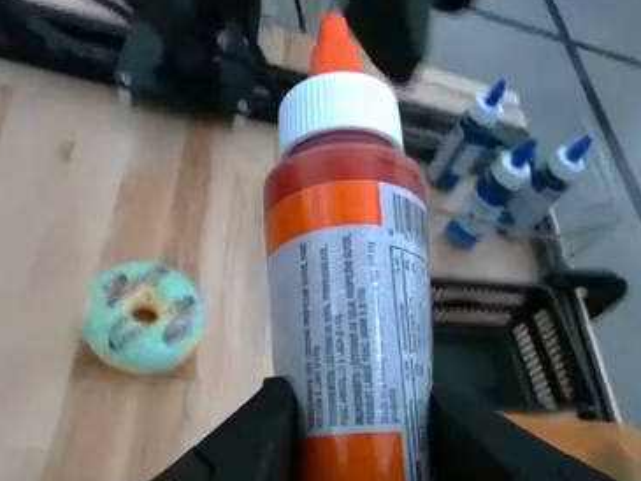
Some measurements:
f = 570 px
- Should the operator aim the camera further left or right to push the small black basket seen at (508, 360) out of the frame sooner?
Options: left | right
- left
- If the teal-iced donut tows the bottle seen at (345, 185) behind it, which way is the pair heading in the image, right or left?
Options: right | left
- left
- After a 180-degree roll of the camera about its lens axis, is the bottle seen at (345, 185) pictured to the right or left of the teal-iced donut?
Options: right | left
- left
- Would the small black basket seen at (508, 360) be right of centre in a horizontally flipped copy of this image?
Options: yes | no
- no
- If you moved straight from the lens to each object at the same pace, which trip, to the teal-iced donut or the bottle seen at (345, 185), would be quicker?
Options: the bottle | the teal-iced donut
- the bottle
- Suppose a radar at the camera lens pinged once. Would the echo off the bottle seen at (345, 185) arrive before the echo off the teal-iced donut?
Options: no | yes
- yes
